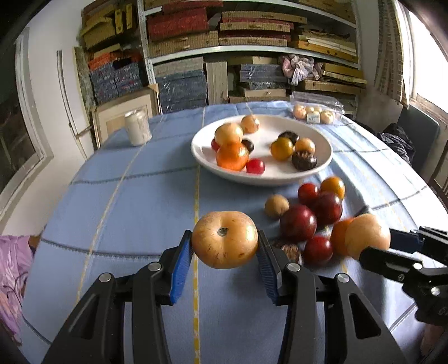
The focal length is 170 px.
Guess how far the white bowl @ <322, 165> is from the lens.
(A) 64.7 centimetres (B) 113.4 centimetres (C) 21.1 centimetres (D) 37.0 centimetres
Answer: C
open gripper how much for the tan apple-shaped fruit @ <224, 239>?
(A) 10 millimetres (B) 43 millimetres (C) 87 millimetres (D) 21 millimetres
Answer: B
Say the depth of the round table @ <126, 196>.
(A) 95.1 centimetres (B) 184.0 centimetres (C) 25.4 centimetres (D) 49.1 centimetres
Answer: C
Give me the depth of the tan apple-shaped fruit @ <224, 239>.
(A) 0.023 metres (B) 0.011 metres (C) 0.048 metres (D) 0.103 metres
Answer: D
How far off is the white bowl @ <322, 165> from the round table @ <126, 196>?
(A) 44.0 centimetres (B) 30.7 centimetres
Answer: B
